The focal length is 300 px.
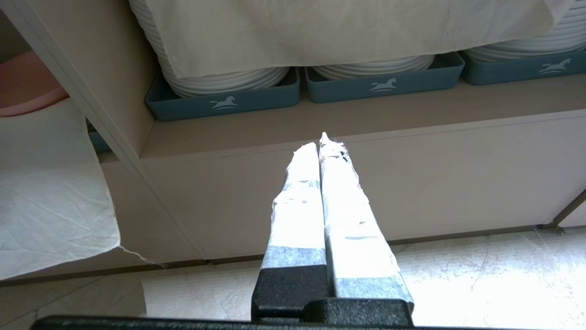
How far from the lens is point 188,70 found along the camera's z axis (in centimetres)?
42.7

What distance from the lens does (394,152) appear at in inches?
17.54

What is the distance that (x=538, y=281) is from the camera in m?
0.590

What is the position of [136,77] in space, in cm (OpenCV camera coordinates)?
(-24.0, -13.7, 44.7)

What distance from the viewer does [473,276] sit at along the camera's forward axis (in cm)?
60.8

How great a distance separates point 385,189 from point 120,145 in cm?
42.3

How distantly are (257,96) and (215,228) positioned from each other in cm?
28.4

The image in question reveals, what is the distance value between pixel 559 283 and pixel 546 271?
28 millimetres

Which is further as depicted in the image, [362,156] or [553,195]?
[553,195]

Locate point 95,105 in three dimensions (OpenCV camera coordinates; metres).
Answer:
(-0.248, -0.077, 0.365)

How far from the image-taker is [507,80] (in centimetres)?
45.7

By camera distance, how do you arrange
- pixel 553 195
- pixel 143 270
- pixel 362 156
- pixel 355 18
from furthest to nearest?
pixel 143 270, pixel 553 195, pixel 362 156, pixel 355 18

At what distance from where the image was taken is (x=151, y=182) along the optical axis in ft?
1.571

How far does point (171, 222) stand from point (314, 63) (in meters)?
0.398

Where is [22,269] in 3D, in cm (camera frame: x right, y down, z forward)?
(-41.4, 15.5, 44.6)

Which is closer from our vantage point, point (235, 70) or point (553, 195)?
point (235, 70)

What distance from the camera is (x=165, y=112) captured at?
47.7cm

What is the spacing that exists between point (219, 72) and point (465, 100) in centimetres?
37.0

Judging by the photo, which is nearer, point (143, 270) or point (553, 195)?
point (553, 195)

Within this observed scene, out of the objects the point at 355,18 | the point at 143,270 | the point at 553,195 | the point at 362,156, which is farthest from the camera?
the point at 143,270

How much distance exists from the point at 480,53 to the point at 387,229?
0.356 meters

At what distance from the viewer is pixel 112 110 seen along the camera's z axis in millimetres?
385

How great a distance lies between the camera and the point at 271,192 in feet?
1.680
